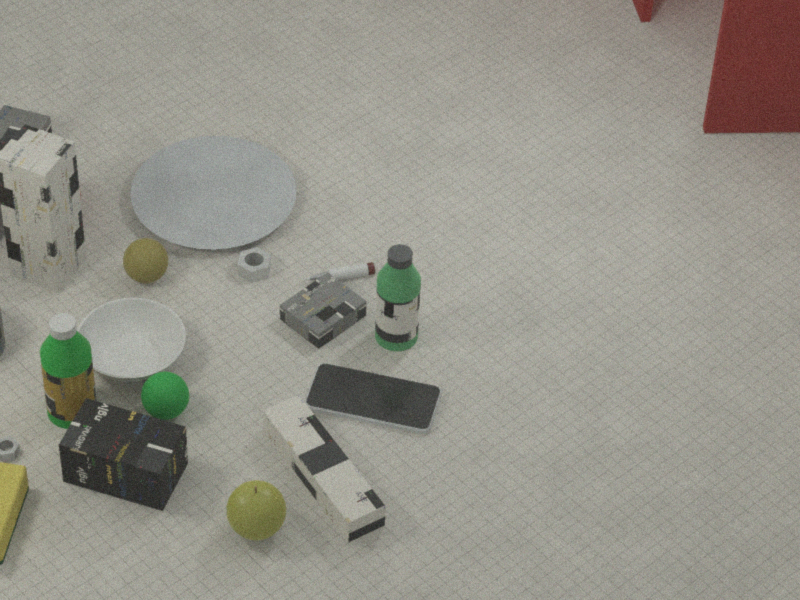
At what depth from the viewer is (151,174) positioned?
2903 millimetres

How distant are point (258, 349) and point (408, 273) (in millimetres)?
217

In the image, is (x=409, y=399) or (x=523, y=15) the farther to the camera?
(x=523, y=15)

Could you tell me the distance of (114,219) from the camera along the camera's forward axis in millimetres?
2860

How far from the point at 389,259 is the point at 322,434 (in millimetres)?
225

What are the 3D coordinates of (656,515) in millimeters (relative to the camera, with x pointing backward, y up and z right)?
(-2550, -247, 294)

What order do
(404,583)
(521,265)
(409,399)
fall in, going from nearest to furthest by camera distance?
1. (404,583)
2. (409,399)
3. (521,265)

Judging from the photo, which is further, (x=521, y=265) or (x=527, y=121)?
(x=527, y=121)

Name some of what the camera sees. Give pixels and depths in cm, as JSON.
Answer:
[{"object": "box", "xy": [41, 208], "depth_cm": 266.4}, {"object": "nut", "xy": [254, 271], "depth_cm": 277.5}]

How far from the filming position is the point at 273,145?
2967mm

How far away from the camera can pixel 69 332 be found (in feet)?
8.260

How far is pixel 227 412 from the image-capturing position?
263.8 centimetres

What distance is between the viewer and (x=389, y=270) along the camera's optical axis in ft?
8.654

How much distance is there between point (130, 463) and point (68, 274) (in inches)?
14.61

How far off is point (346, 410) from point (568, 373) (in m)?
0.279

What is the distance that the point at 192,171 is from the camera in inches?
115.01

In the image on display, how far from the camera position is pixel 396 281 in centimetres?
263.7

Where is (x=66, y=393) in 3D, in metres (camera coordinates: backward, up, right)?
(-2.566, -0.108, -0.385)
